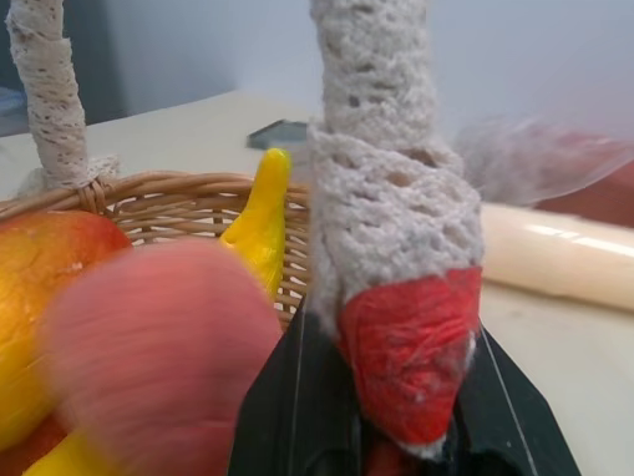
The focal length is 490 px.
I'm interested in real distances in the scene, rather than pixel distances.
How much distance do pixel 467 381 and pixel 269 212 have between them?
0.144 metres

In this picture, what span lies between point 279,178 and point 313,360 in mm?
146

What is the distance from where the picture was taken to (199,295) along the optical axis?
0.113 m

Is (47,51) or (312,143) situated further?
(47,51)

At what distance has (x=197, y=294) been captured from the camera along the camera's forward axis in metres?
0.113

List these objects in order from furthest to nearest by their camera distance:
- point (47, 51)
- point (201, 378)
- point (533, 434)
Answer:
point (47, 51), point (201, 378), point (533, 434)

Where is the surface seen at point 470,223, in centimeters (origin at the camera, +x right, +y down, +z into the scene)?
(1.9, -0.2, 6.0)

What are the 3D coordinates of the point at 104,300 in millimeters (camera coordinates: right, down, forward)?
(-46, 14, 109)

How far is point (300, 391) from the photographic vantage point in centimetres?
6.1

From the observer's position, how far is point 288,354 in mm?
68

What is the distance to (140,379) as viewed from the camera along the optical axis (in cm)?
10.2

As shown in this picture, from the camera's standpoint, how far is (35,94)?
19.8cm

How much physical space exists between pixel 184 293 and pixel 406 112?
0.233ft

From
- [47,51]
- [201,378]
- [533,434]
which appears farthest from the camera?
[47,51]

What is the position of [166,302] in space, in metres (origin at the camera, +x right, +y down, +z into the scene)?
(-0.033, 0.014, 0.110)

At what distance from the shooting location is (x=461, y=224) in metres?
0.059

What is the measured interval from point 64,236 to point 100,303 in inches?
2.59

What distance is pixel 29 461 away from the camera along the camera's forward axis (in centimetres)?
14.6

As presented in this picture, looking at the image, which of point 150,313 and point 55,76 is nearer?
point 150,313

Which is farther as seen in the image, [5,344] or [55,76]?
[55,76]

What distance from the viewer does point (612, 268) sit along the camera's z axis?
12.47 inches

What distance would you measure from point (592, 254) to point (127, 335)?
0.311 metres

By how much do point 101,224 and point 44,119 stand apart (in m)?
0.066
